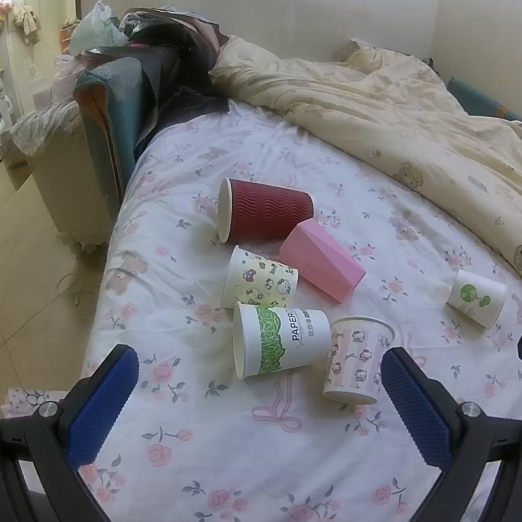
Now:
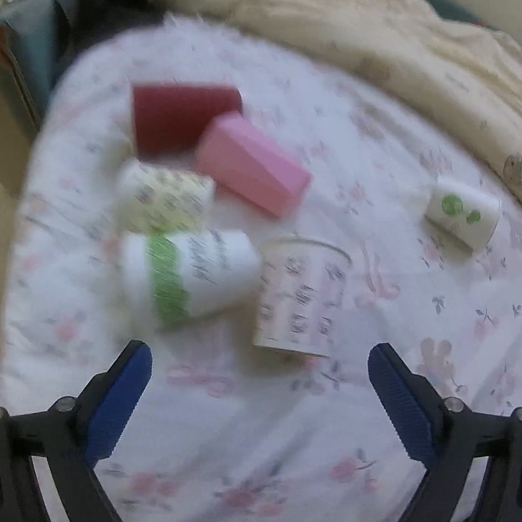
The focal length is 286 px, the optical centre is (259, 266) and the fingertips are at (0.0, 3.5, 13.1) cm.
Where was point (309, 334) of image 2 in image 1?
[367, 383]
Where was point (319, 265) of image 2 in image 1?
[375, 336]
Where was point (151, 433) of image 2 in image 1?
[232, 458]
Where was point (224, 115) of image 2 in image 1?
[301, 218]
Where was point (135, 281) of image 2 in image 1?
[250, 339]
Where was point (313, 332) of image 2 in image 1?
[370, 382]
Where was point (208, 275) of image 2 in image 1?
[299, 338]
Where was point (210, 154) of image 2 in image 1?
[292, 249]
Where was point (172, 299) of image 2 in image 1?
[274, 354]
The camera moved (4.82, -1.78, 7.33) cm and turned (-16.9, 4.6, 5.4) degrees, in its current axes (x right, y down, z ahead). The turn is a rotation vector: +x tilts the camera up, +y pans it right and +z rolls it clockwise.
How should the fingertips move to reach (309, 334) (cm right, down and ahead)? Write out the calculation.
In image 1: (367, 383)
Lens distortion: too large to triangulate
Estimated depth ≈ 16.6 cm
Right of the camera ≈ 3.0 cm
Down from the camera ≈ 4.1 cm
Offset = (right, down, depth) - fingertips = (3.0, 4.1, 16.6) - (0.0, 3.5, 13.1) = (3.0, 0.6, 3.5) cm
Between the fingers? no
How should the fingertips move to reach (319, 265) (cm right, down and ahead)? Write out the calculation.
In image 1: (375, 336)
Lens distortion: too large to triangulate
Estimated depth ≈ 17.4 cm
Right of the camera = (x - centre x) × depth / focal length = (319 - 259) × 17.4 / 286 = 3.7 cm
Down from the camera = (y - centre y) × depth / focal length = (265 - 266) × 17.4 / 286 = -0.1 cm
Offset = (right, down, depth) - fingertips = (3.7, -0.1, 17.4) - (0.0, 3.5, 13.1) = (3.7, -3.6, 4.3) cm
Between the fingers? no
